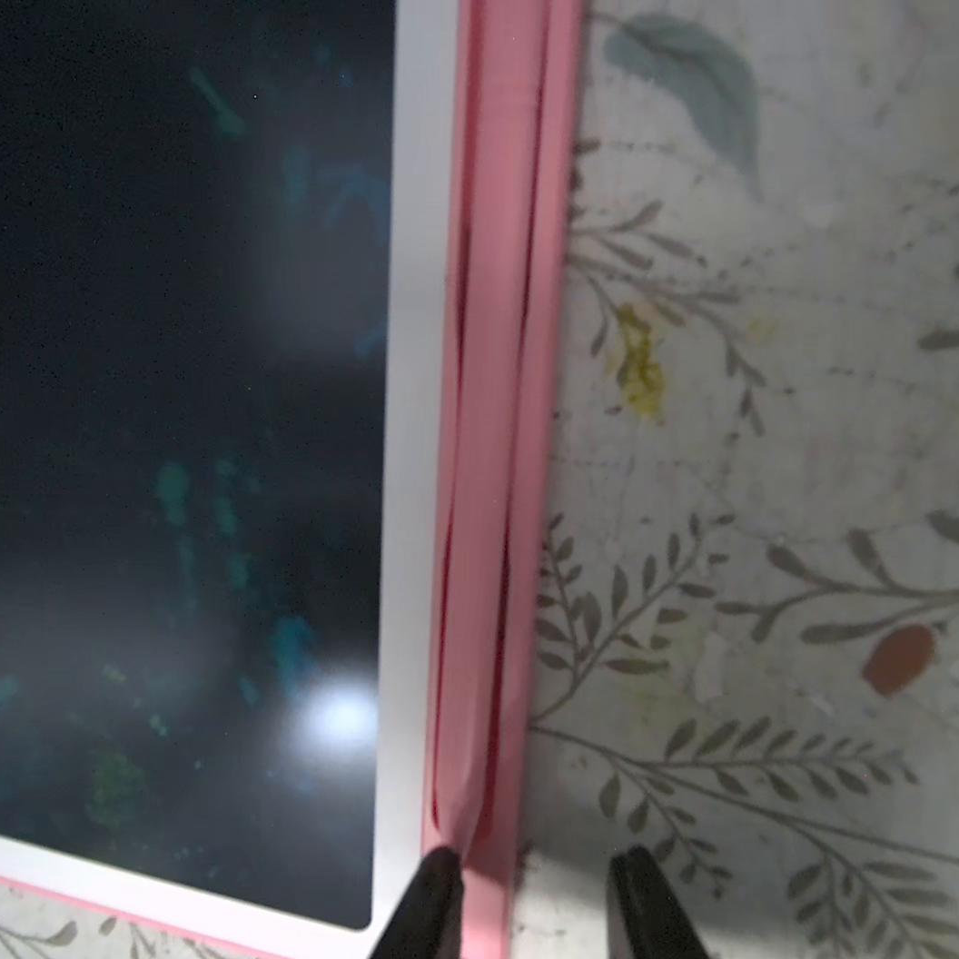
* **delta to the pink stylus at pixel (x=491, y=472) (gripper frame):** left: 0.9 centimetres; up: 5.5 centimetres; forward: 2.2 centimetres
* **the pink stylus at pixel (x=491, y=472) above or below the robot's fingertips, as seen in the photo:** above
